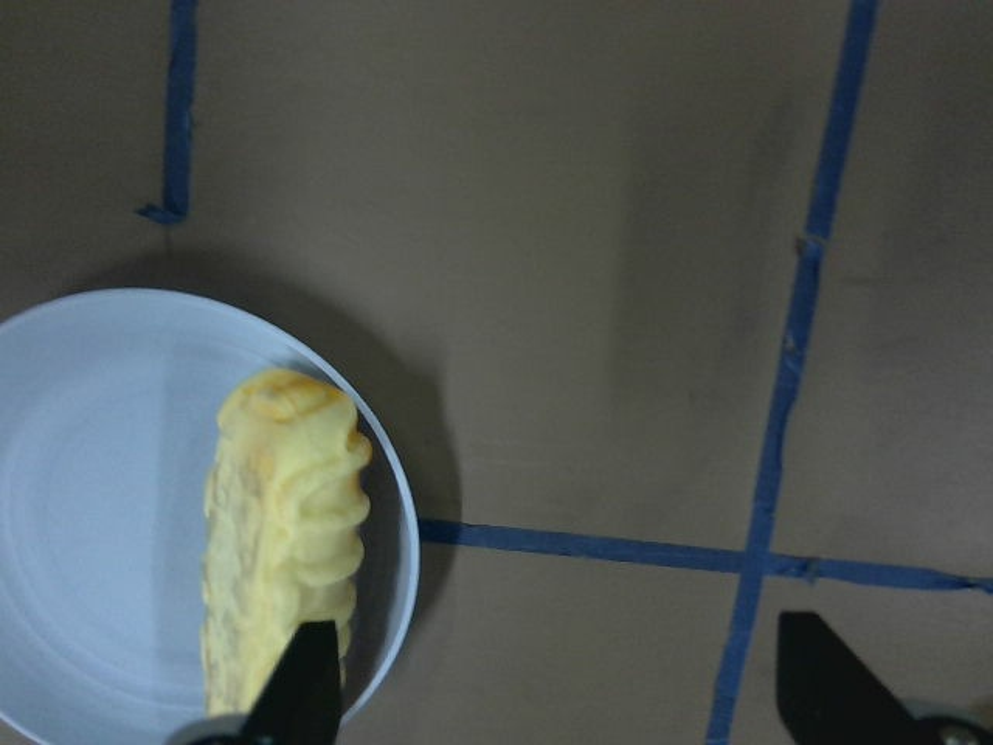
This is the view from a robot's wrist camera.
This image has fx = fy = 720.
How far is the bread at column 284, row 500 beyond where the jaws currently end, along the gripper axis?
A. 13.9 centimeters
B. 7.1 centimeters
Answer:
B
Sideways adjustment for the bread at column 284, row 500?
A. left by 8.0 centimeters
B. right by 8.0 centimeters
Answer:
A
